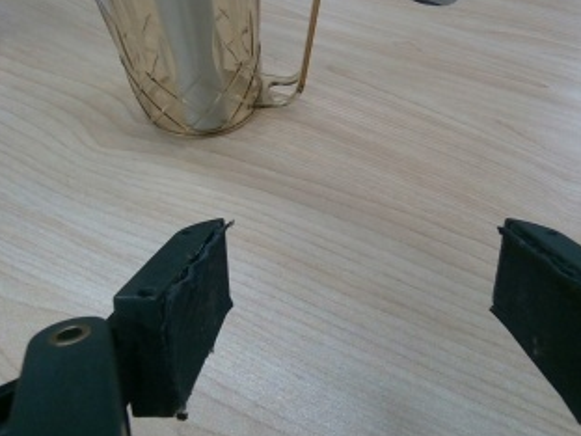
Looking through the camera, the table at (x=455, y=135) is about 0.23 m away.
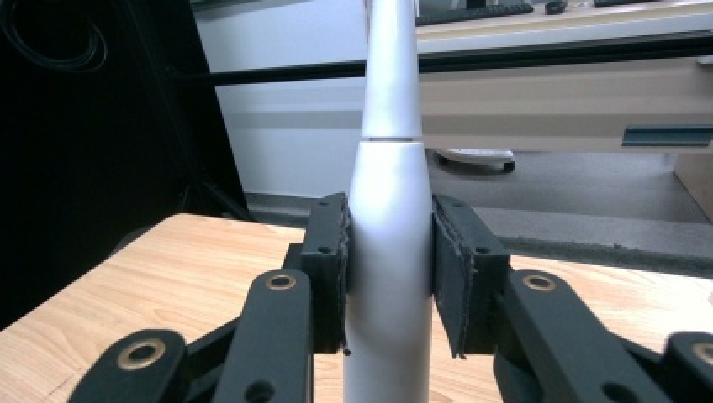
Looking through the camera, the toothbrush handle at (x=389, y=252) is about 0.09 m away.
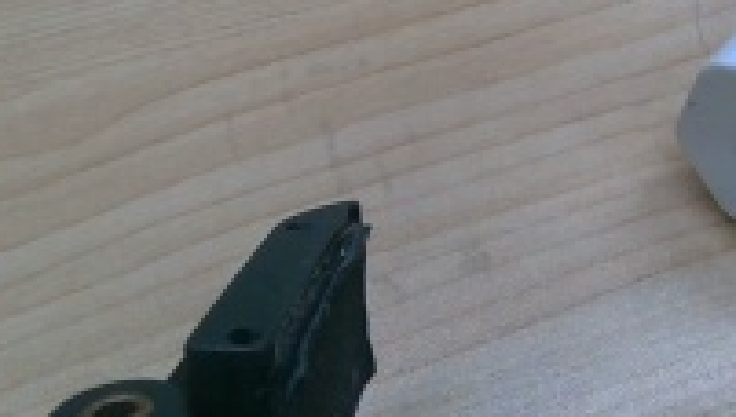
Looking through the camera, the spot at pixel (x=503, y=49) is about 0.17 m away.
